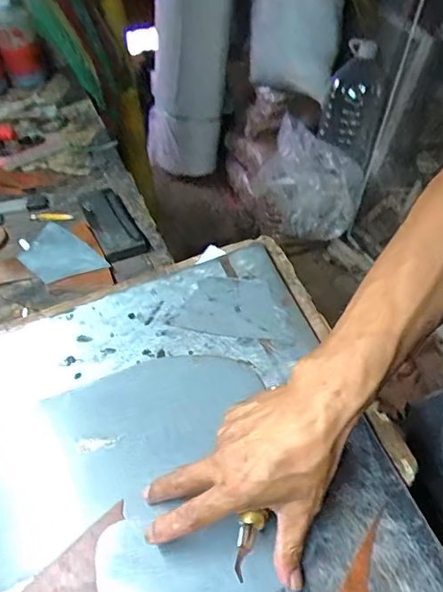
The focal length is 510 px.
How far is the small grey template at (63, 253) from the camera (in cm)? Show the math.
Edges: (48, 222), (107, 270)
True size: about 9.4 cm
Size in the image = sqrt((107 - 48)^2 + (270 - 222)^2) = 76 px
Distance = focal length * true size / size in the image = 510 * 9.4 / 76 = 63.1 cm
